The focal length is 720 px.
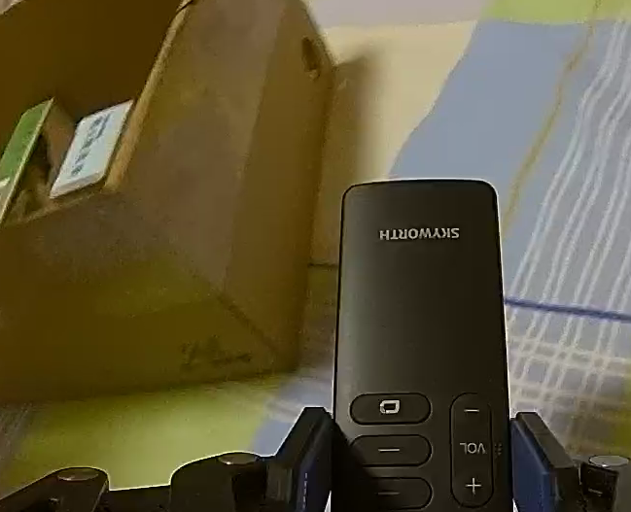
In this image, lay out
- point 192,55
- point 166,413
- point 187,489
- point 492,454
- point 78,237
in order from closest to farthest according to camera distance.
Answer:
point 187,489 < point 492,454 < point 78,237 < point 192,55 < point 166,413

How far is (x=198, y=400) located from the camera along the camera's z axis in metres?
0.335

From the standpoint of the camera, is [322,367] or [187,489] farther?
[322,367]

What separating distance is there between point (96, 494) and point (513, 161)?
281 mm

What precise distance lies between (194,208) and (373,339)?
0.468 ft

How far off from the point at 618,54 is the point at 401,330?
0.864 ft

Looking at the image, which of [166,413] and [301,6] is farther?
[301,6]

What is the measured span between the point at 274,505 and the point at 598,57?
0.318 metres

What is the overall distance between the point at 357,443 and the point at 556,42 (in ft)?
0.980

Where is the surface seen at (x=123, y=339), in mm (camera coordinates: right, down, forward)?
(-85, 36, 313)

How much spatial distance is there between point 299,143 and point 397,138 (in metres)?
0.051

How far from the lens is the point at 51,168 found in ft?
1.531

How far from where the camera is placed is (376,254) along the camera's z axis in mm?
155

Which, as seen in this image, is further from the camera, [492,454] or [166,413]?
[166,413]

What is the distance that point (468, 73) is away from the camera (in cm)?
38.2

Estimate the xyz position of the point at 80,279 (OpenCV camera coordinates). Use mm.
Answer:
(-93, 9, 276)

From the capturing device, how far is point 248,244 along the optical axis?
0.997 feet

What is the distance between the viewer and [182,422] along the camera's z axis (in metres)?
0.332

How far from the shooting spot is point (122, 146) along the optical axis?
248 mm

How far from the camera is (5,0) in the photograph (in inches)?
45.48

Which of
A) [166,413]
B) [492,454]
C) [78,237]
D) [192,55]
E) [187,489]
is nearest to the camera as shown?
[187,489]

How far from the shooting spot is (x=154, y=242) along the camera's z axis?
0.253 metres

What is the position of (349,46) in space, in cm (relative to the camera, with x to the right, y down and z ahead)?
(1.9, -13.2, 44.7)
